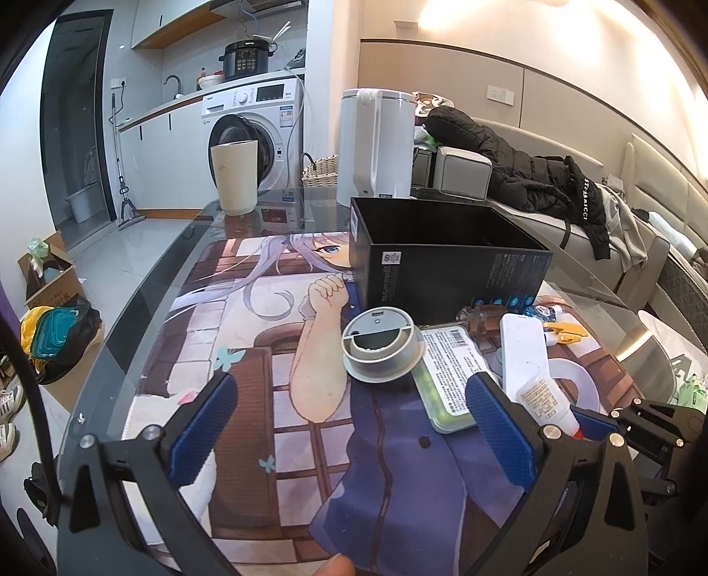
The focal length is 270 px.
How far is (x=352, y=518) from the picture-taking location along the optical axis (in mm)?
102

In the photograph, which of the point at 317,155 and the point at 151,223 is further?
the point at 151,223

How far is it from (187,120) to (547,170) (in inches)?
79.15

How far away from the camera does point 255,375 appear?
0.573 ft

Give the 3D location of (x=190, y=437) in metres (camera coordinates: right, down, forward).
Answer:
(-0.050, 0.044, 0.064)

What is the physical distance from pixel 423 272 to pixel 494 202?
97.0 centimetres

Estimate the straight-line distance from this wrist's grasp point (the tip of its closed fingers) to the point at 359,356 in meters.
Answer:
0.04

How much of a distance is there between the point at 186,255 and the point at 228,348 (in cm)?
20.5

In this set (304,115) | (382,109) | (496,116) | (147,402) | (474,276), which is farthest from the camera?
(496,116)

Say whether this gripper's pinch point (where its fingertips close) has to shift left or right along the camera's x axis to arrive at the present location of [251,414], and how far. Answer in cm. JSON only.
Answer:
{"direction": "left", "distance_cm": 6.3}

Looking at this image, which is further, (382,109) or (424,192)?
(424,192)

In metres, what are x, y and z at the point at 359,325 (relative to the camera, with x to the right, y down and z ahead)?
(0.005, 0.021, 0.189)

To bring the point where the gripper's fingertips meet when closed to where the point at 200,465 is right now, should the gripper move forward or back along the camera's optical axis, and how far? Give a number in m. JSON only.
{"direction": "back", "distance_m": 0.065}

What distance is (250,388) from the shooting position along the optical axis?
165 millimetres

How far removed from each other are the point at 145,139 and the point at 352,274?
2178 mm

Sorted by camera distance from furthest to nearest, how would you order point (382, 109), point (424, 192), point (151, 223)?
point (151, 223), point (424, 192), point (382, 109)

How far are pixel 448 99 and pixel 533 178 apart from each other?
29.08 inches

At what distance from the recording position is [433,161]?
118.1 cm

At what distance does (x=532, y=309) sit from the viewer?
0.22m

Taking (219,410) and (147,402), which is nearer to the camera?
(219,410)

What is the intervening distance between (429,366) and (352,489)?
8.9 centimetres

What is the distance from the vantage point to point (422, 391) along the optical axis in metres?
0.16

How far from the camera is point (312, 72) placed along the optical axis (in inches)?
36.42

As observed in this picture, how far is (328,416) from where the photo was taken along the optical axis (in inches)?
6.05

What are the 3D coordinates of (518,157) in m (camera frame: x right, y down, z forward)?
(0.810, -0.672, 1.024)

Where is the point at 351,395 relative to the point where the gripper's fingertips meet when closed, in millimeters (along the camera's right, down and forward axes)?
(-1, 30, 37)

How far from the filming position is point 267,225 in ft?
1.31
